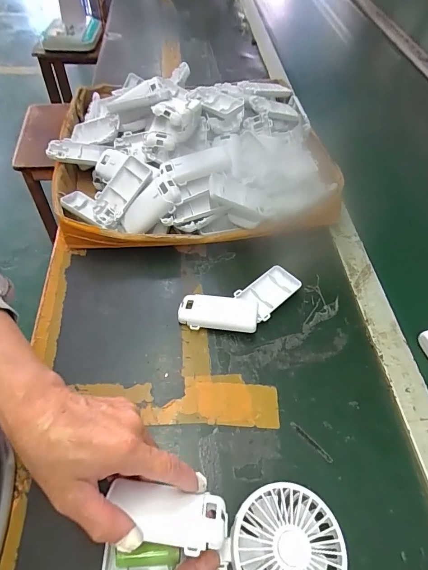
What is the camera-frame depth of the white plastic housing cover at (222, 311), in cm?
42.9
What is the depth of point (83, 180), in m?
0.480
